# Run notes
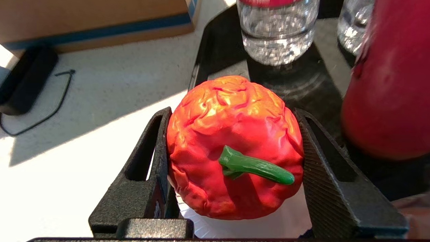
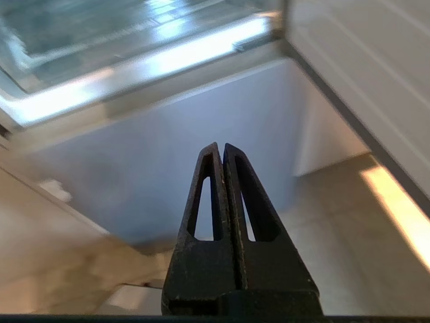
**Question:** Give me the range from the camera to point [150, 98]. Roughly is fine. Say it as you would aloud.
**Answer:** five hundred forty-two millimetres

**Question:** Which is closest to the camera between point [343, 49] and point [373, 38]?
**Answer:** point [373, 38]

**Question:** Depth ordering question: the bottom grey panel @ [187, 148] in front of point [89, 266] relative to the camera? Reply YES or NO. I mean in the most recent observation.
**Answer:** YES

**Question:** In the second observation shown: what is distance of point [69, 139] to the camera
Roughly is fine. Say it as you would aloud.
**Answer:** five hundred twenty-seven millimetres

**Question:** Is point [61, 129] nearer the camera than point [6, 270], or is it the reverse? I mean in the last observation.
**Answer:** point [61, 129]

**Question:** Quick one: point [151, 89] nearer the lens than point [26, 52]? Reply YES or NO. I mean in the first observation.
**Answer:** YES

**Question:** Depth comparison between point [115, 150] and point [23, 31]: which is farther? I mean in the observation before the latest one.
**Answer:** point [23, 31]

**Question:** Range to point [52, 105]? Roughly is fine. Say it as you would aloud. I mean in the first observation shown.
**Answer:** two hundred eighty millimetres

